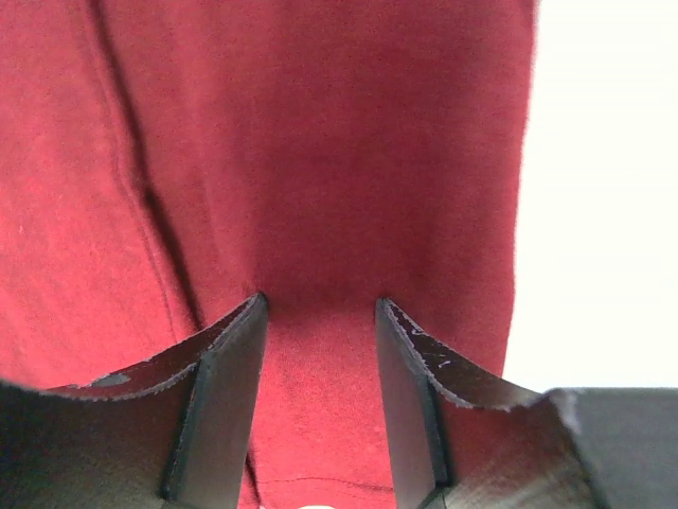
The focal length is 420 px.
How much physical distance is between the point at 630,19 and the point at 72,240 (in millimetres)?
191

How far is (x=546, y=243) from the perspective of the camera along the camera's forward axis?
0.134 metres

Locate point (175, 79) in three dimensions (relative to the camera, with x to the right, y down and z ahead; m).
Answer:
(-0.051, -0.057, 0.131)

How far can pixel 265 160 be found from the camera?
0.445ft

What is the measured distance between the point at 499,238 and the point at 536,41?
0.057 meters

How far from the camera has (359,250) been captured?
145mm

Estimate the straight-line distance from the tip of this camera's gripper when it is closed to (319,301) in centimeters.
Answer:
0.6

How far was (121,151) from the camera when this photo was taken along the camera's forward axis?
5.49 inches

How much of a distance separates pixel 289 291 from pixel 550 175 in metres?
0.095

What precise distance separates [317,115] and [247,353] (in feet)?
0.245

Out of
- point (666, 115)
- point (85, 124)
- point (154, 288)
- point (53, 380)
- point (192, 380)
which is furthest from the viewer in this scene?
point (53, 380)

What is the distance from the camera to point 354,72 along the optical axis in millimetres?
121

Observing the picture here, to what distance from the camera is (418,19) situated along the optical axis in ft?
0.365

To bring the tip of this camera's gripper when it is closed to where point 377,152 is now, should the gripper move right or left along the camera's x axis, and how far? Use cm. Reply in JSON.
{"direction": "right", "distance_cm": 1.9}

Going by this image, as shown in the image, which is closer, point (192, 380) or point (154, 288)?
point (192, 380)

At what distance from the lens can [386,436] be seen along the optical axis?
0.180m

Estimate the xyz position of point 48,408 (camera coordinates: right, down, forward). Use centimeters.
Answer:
(-3.0, 1.6, 4.2)

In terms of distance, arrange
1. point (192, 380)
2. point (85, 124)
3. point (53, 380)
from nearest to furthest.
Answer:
1. point (192, 380)
2. point (85, 124)
3. point (53, 380)

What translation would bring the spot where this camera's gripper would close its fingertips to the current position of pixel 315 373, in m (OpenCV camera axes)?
(-0.003, 0.030, 0.019)

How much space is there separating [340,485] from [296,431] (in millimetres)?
41

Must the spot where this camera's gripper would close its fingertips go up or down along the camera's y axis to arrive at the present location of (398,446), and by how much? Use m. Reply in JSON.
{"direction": "down", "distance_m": 0.028}

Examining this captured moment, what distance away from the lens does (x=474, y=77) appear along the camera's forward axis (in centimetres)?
11.6

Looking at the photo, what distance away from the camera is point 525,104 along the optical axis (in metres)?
0.116

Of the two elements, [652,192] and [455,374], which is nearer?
[455,374]

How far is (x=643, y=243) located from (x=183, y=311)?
16.4cm

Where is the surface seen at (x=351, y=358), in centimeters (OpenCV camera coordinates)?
(0.5, 4.0, 16.5)

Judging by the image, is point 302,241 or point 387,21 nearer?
point 387,21
